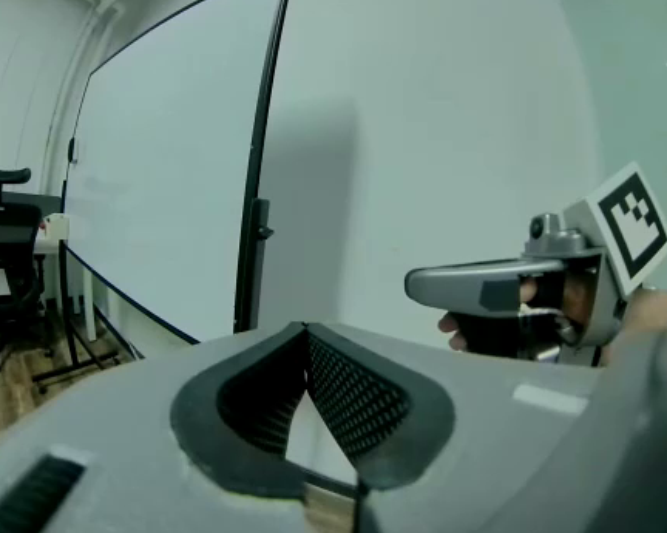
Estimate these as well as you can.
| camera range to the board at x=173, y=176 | 0.407 meters |
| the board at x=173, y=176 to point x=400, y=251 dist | 0.593 meters |
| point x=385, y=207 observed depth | 0.626 meters |
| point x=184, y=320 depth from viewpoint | 0.455 meters |
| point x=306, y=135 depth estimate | 0.658 meters |
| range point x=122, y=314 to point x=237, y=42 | 1.759 meters |
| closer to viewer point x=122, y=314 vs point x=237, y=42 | point x=237, y=42 |
